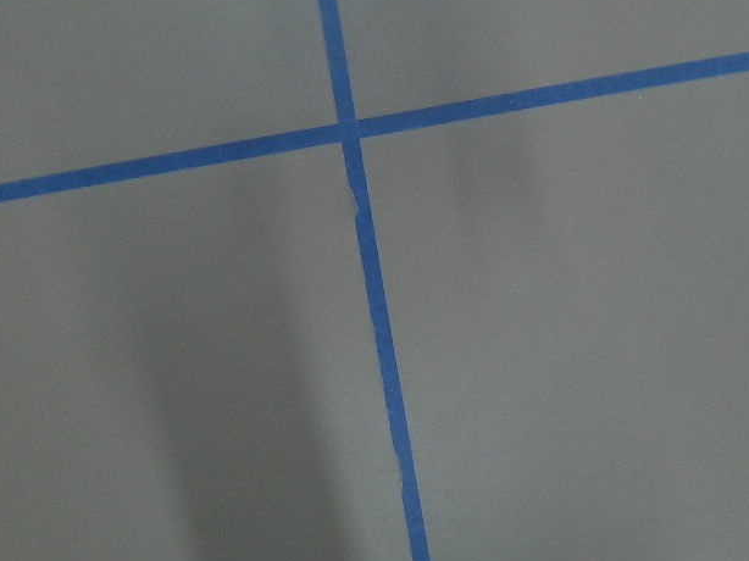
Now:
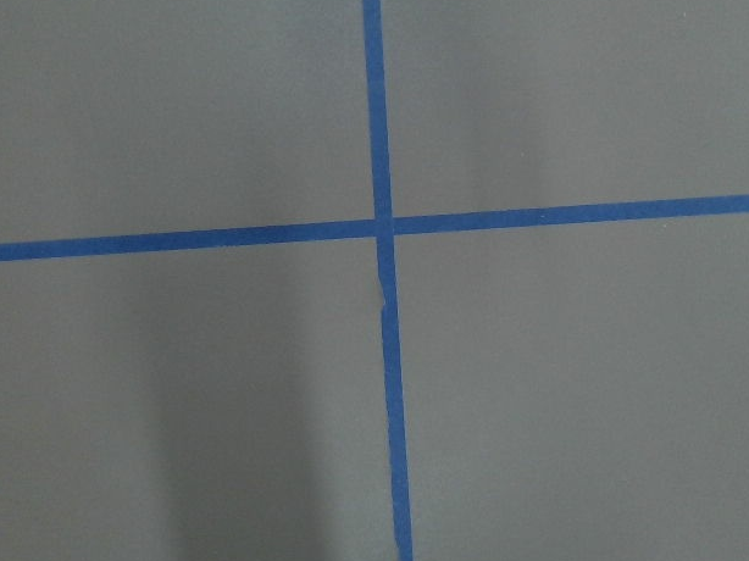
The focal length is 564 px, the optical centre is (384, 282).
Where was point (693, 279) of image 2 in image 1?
[676, 152]
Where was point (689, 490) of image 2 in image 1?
[692, 372]
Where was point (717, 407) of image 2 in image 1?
[713, 283]
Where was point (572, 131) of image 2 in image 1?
[534, 8]
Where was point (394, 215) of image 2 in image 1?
[358, 117]
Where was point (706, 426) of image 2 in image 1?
[703, 303]
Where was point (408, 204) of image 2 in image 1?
[370, 104]
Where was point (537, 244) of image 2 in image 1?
[509, 132]
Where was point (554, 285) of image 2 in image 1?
[531, 173]
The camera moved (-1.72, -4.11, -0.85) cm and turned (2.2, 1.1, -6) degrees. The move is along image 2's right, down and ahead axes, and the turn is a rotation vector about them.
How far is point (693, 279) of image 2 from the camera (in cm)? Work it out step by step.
Match in image 1: (676, 152)
Lens distortion: small
Without the rotation = (676, 152) rotated by (-2.2, -1.1, 6) degrees = (671, 206)
Parallax in y = 206 - 279 = -73 px
Pixels from centre = 206 - 282 = -76 px
Depth = (focal length * move down - pixels from centre * move ahead) / parallax = (564 * (-4.11) - (-76) * (-0.85)) / (-73) = (-2318.04 - 64.6) / (-73) = -2382.64 / (-73) = 32.6 cm
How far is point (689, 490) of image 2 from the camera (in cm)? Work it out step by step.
Match in image 1: (692, 372)
Lens distortion: small
Without the rotation = (692, 372) rotated by (-2.2, -1.1, 6) degrees = (668, 424)
Parallax in y = 424 - 490 = -66 px
Pixels from centre = 424 - 282 = 142 px
Depth = (focal length * move down - pixels from centre * move ahead) / parallax = (564 * (-4.11) - 142 * (-0.85)) / (-66) = (-2318.04 - (-120.7)) / (-66) = -2197.34 / (-66) = 33.3 cm
